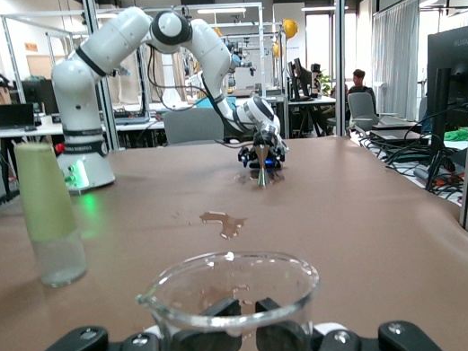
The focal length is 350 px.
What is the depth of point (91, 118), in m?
1.050
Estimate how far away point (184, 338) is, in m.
0.100
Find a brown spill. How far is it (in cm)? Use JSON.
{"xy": [230, 224], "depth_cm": 79.0}
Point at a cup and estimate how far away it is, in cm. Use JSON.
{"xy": [251, 337], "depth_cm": 9.6}
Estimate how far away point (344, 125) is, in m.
1.774
